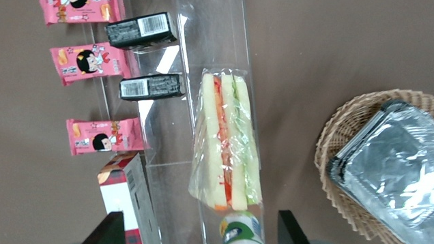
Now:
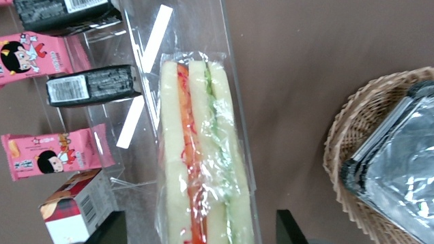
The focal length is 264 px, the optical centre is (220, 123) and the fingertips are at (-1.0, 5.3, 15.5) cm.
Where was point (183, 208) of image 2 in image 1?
[219, 164]
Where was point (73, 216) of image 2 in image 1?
[121, 183]
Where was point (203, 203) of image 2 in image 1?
[230, 163]
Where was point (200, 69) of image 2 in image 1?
[229, 81]
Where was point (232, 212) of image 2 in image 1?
[248, 170]
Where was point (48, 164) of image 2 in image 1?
[101, 144]
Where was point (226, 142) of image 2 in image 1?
[245, 129]
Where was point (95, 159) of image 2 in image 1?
[136, 143]
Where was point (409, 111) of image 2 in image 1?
[380, 121]
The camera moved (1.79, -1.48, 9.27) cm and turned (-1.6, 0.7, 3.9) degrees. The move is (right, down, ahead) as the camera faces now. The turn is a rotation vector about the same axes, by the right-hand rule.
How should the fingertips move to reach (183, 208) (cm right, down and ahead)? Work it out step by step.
Match in image 1: (219, 164)
Lens distortion: small
Without the rotation = (219, 164) rotated by (1.6, -0.7, -3.9) degrees = (218, 157)
Parallax in y = 157 - 208 = -51 px
Pixels from centre = 157 - 123 = 34 px
Depth = (focal length * move down - pixels from centre * move ahead) / parallax = (264 * (-1.48) - 34 * 9.27) / (-51) = (-390.72 - 315.18) / (-51) = -705.9 / (-51) = 13.8 cm
Right of the camera = (x - centre x) * depth / focal length = (183 - 220) * 13.8 / 264 = -1.9 cm
Down from the camera = (y - centre y) * depth / focal length = (208 - 123) * 13.8 / 264 = 4.4 cm
From the fingertips = (right, down, depth) - fingertips = (-1.9, 4.4, 13.8) - (-1.0, 5.3, 15.5) = (-0.9, -0.9, -1.7) cm
Between the fingers? maybe
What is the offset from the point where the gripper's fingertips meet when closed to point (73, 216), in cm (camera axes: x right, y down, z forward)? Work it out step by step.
Match in image 1: (121, 183)
Lens distortion: small
Without the rotation = (121, 183) rotated by (1.6, -0.7, -3.9) degrees = (122, 182)
Parallax in x = 122 - 73 = 49 px
Pixels from centre = 122 - 220 = -98 px
Depth = (focal length * move right - pixels from centre * move ahead) / parallax = (264 * 1.79 - (-98) * 9.27) / 49 = (472.56 - (-908.46)) / 49 = 1381.02 / 49 = 28.2 cm
Right of the camera ~ -15.9 cm
Down from the camera ~ 10.1 cm
From the fingertips = (right, down, depth) - fingertips = (-15.9, 10.1, 28.2) - (-1.0, 5.3, 15.5) = (-14.9, 4.8, 12.7) cm
Between the fingers? no
